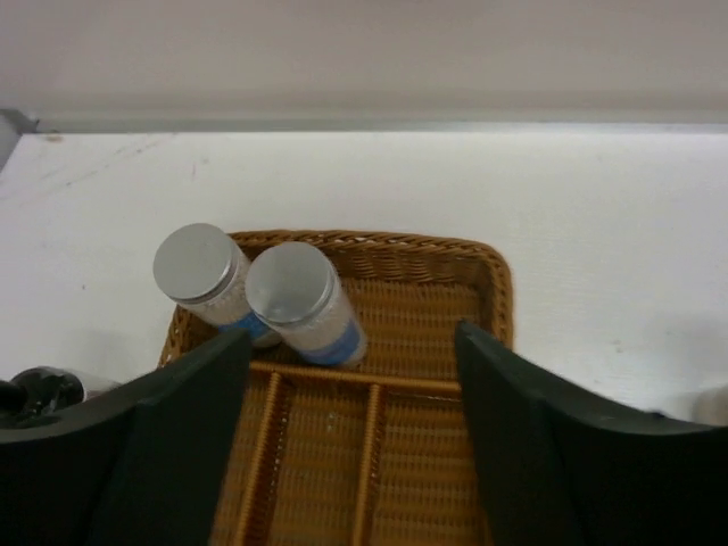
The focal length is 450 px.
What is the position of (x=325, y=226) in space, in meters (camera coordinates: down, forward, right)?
(-0.054, 0.487, -0.043)

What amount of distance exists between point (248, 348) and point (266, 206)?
0.382 meters

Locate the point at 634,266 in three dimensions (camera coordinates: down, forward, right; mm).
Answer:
(-10, 418, 253)

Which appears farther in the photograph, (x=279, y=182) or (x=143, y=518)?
(x=279, y=182)

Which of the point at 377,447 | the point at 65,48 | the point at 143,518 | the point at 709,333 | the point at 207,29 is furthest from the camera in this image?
the point at 65,48

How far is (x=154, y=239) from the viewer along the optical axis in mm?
516

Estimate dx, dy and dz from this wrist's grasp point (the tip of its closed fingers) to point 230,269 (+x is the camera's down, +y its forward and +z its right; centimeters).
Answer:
(-2.5, 15.4, -8.7)

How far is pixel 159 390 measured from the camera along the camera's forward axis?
90 millimetres

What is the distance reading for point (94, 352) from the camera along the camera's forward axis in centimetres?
46.5

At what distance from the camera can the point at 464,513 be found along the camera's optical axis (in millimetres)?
346

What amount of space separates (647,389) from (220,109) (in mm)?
578

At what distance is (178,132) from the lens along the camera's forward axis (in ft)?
1.926

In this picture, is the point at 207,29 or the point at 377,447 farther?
the point at 207,29

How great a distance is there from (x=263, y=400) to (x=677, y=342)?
1.210 ft

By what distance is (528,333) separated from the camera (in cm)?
40.7

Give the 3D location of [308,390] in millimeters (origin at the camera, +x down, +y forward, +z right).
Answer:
(103, 407, -52)

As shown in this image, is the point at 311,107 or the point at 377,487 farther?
the point at 311,107

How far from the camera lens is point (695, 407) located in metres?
0.360

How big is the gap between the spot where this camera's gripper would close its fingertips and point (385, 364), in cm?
26.6

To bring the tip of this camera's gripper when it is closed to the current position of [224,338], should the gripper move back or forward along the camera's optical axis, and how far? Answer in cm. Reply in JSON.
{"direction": "back", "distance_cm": 2.0}

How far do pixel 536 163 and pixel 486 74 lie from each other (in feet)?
0.358

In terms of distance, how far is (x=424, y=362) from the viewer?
403mm

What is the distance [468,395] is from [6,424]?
352mm

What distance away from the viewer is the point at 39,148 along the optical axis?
0.615m

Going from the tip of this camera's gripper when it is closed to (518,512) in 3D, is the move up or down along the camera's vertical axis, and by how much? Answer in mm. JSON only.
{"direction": "down", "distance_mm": 28}

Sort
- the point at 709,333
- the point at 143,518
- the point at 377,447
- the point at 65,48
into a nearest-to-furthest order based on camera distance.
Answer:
the point at 143,518
the point at 377,447
the point at 709,333
the point at 65,48

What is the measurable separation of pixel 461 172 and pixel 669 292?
233 mm
